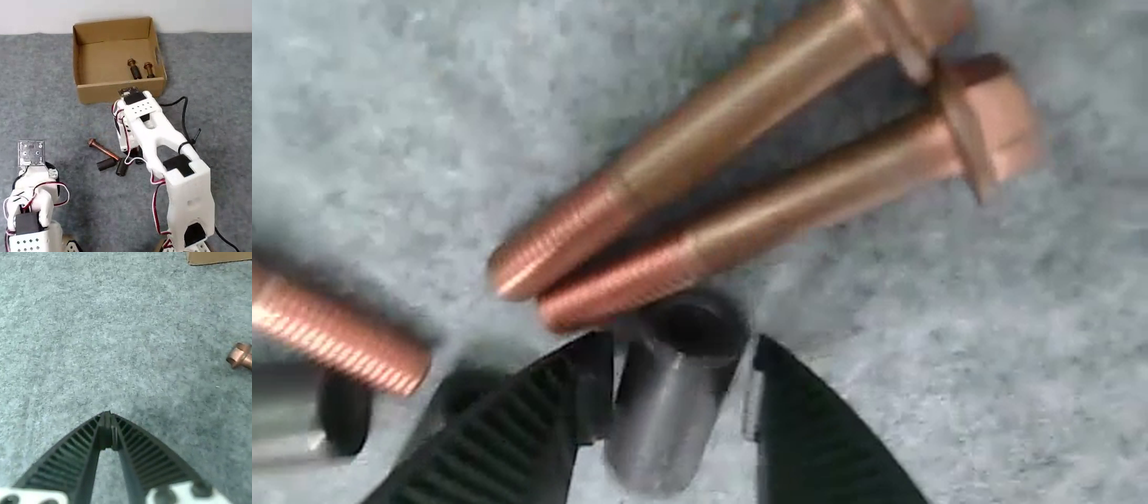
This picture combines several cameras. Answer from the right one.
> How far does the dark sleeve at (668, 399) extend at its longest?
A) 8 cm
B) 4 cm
B
